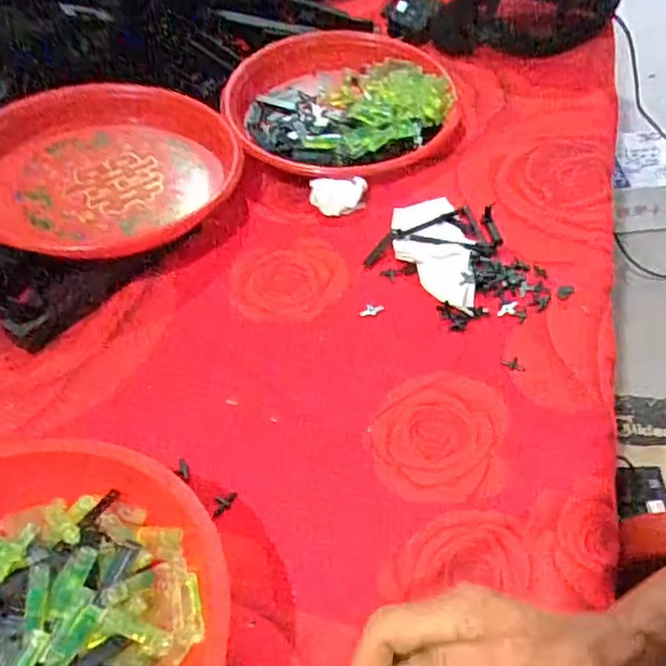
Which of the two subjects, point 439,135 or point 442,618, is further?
point 439,135

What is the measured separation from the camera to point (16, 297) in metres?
0.61

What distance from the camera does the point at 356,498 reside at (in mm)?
438

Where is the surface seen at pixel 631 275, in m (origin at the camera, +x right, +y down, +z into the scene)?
(0.608, -0.117, 1.282)

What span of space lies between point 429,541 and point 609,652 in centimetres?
15.1

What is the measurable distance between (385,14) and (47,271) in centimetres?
55.9

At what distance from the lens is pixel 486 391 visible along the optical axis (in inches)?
19.14

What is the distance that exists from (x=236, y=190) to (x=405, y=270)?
191mm

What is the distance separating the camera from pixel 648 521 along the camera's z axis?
1.332ft

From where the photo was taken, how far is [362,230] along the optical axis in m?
0.64

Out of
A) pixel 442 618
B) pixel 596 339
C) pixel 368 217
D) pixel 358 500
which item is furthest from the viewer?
pixel 368 217

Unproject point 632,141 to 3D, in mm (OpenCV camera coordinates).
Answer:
(644, -413, 1363)

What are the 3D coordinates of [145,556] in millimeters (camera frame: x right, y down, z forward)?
(-105, 128, 385)

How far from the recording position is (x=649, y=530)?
401 millimetres

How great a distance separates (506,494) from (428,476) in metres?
0.05

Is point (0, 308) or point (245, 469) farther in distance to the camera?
point (0, 308)

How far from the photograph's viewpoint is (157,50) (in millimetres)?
892

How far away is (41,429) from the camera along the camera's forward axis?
1.679 feet

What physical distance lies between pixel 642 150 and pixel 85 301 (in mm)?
1208

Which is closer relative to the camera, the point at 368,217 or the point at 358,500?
the point at 358,500

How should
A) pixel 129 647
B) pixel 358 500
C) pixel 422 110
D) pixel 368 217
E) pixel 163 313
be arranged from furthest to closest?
pixel 422 110 > pixel 368 217 > pixel 163 313 > pixel 358 500 > pixel 129 647

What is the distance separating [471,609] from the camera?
28.5 cm

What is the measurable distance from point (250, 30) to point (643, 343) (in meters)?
0.96
